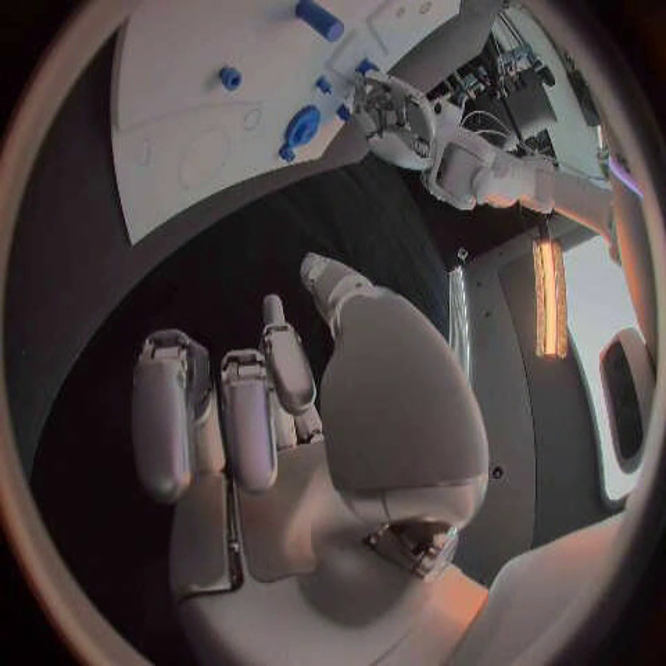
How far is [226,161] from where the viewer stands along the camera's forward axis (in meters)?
0.171

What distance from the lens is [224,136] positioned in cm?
13.6

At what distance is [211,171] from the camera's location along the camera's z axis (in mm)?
163

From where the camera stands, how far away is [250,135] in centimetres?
16.4

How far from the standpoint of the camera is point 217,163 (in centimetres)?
16.0

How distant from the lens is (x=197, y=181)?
0.157 m

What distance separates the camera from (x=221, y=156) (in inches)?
6.16

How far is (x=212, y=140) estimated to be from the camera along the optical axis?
0.425 feet
